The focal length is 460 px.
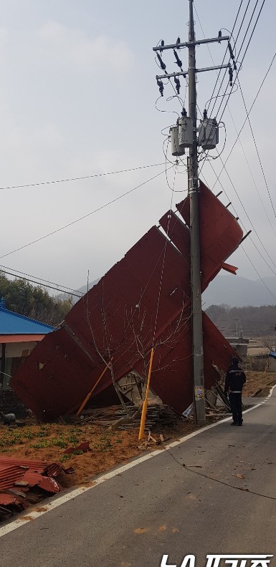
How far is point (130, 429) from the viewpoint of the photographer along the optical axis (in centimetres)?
1072

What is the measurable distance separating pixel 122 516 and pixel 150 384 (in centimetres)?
718

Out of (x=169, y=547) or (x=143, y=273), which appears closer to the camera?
(x=169, y=547)

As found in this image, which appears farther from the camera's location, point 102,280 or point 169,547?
point 102,280

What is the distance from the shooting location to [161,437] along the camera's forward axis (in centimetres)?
971

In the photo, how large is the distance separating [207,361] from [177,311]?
1.72m

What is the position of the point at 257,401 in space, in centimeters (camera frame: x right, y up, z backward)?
(652, -651, -2573)

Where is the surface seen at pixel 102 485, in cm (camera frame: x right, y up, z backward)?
(-49, -283, -659)

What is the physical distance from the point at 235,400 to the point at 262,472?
4502mm

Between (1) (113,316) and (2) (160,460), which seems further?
(1) (113,316)

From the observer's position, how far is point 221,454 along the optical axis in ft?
27.8

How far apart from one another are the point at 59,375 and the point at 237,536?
8.90m

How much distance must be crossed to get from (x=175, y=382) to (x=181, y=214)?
4.72m

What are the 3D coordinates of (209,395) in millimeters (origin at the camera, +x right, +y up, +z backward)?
(2340, -3667, -15309)

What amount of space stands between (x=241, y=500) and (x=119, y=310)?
7519 mm

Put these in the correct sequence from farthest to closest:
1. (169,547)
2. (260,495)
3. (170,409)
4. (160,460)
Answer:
1. (170,409)
2. (160,460)
3. (260,495)
4. (169,547)

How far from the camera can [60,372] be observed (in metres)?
13.1

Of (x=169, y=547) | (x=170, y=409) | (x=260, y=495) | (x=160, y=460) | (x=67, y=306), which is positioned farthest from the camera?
(x=67, y=306)

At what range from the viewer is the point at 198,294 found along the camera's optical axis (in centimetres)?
1249

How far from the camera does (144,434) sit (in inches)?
401

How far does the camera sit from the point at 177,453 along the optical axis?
28.1 feet

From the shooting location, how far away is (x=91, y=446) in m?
8.93

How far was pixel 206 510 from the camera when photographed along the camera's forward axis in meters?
5.62
